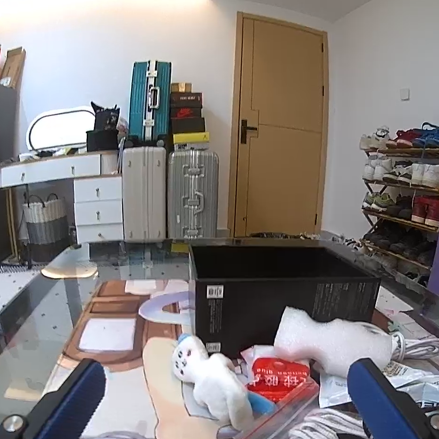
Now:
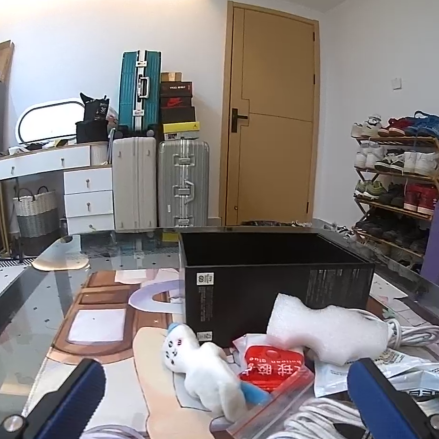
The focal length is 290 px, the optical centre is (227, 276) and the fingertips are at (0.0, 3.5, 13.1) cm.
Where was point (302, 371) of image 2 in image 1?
[308, 383]
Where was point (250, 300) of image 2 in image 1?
[258, 312]
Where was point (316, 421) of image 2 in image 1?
[320, 430]
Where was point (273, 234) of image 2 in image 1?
[281, 247]
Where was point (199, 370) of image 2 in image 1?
[208, 380]
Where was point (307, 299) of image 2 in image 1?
[313, 312]
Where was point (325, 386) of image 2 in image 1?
[329, 397]
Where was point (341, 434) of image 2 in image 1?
out of view
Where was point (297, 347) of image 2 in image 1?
[303, 359]
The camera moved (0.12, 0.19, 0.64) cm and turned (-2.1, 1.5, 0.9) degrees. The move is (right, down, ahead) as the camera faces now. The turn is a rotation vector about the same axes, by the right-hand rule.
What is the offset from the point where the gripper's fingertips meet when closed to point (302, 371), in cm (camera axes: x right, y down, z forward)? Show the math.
Same point in image 1: (308, 383)
Lens distortion: too large to triangulate
Depth ≈ 19.0 cm
Right of the camera ≈ 5.3 cm
Down from the camera ≈ 6.7 cm
From the fingertips = (right, down, depth) - fingertips = (5.3, 6.7, 19.0) - (0.0, 3.5, 13.1) = (5.3, 3.2, 5.9) cm
Between the fingers? no
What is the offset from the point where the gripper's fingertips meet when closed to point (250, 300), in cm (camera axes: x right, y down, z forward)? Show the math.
Same point in image 1: (258, 312)
Lens distortion: small
Corrected for the turn = (258, 312) rotated by (2.1, -1.5, -0.9) degrees = (251, 301)
Parallax in x = 251 - 250 = 1 px, too small to triangulate
Depth ≈ 23.3 cm
Right of the camera = (x - centre x) * depth / focal length = (250 - 227) * 23.3 / 290 = 1.8 cm
Down from the camera = (y - centre y) * depth / focal length = (300 - 276) * 23.3 / 290 = 1.9 cm
From the fingertips = (right, down, depth) - fingertips = (1.8, 1.9, 23.3) - (0.0, 3.5, 13.1) = (1.8, -1.6, 10.2) cm
Between the fingers? no
